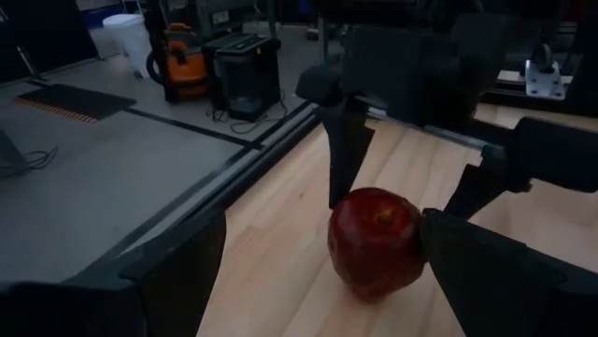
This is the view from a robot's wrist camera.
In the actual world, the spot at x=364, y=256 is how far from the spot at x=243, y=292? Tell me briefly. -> roughly 4.6 inches
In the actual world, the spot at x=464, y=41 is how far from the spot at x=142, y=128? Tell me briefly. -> roughly 101.7 inches
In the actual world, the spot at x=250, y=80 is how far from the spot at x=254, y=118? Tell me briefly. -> roughly 11.4 inches
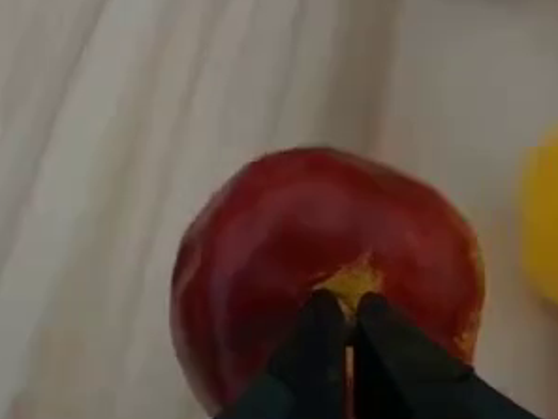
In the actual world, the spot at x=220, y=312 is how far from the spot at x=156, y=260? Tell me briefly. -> roughly 5.3 inches
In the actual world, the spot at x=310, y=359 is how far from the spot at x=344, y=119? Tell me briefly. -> roughly 8.6 inches
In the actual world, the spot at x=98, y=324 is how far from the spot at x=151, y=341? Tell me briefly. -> roughly 0.9 inches
